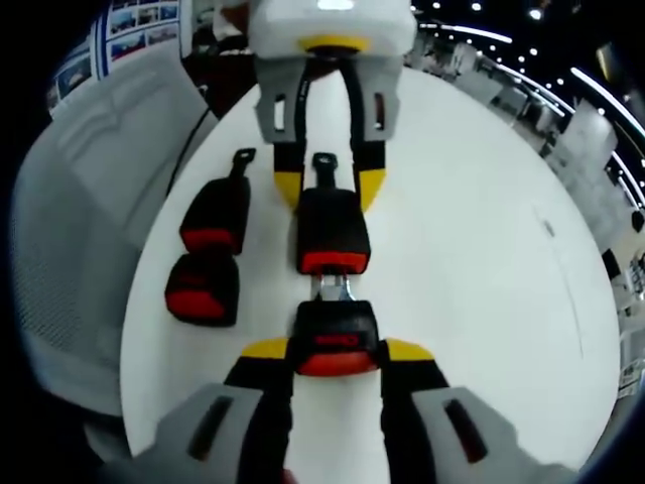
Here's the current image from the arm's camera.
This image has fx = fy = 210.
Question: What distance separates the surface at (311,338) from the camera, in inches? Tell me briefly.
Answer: Measured from the camera, the surface at (311,338) is 4.4 inches away.

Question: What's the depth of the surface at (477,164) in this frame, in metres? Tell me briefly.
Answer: The distance from the camera to the surface at (477,164) is 0.299 metres.

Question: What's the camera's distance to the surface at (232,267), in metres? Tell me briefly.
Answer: From where the picture was taken, the surface at (232,267) is about 0.135 metres away.

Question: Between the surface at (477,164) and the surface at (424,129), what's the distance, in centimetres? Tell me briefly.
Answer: The estimated distance from the surface at (424,129) to the surface at (477,164) is 12.1 centimetres.

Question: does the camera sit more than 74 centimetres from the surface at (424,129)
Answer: No

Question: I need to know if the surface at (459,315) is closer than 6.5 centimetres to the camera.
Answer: No

